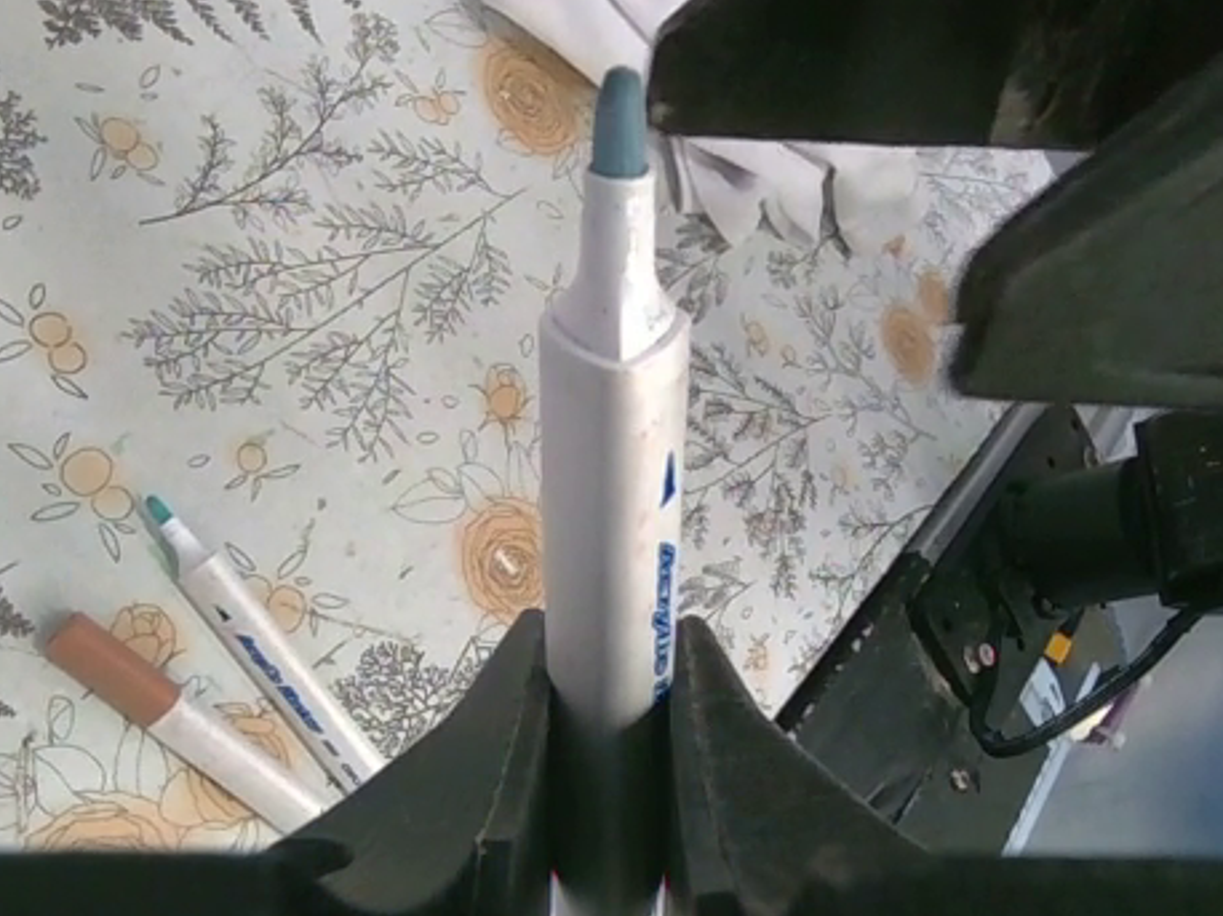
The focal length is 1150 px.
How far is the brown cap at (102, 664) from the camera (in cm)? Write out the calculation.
Real size ≈ 3.1 cm
Endpoints: (56, 628), (163, 711)
Size in the image = √((163 - 56)² + (711 - 628)²) = 135 px
Distance = focal length · real size / size in the image = 1150 · 3.1 / 135 = 26.4 cm
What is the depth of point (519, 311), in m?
0.39
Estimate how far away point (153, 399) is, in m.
0.30
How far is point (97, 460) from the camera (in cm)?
28.3
